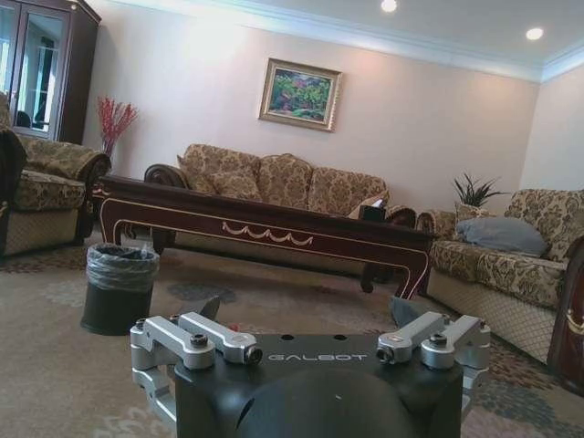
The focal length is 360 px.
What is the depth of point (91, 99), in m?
3.729
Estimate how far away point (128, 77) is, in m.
3.732
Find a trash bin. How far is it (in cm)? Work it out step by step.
Pixel: (120, 273)
Edge pixels: (87, 287), (150, 295)
Apparent size = √((150 − 87)² + (295 − 287)²) = 64 px
Actual size ≈ 20.3 cm
Depth = focal length × actual size ÷ apparent size = 360 × 20.3 ÷ 64 = 114.2 cm
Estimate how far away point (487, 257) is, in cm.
192.0
